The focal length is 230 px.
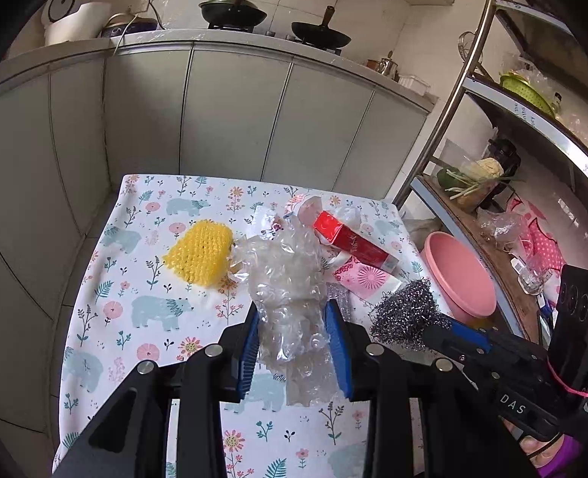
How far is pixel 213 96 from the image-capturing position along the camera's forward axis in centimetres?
75.6

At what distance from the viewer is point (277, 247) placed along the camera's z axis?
127 millimetres

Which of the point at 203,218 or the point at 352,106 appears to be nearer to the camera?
the point at 203,218

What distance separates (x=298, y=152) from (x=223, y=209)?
809 mm

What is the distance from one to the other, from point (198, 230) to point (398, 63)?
157.8cm

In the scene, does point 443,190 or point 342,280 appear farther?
point 443,190

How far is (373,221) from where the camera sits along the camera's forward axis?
0.415 m

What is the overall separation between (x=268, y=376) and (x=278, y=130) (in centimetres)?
96.0

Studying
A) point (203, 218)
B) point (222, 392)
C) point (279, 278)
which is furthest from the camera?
point (203, 218)

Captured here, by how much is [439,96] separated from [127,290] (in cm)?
142.8

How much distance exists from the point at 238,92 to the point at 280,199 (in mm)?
678

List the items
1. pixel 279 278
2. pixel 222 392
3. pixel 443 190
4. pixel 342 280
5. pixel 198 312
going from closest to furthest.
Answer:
pixel 222 392 < pixel 279 278 < pixel 198 312 < pixel 342 280 < pixel 443 190

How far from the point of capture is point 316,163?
43.34 inches

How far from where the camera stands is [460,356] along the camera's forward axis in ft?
0.379

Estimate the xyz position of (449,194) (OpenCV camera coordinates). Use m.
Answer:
(0.459, -0.136, 0.573)

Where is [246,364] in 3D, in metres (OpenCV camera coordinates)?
(-0.018, 0.045, 0.075)

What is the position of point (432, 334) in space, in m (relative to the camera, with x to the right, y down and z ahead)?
(0.104, 0.070, 0.141)

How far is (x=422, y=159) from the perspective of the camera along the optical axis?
0.632 m

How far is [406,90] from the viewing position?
860 millimetres

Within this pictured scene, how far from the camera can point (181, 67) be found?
624 mm

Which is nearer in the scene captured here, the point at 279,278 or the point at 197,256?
the point at 279,278

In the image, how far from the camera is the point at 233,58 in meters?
0.660

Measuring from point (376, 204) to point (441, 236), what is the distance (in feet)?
0.603
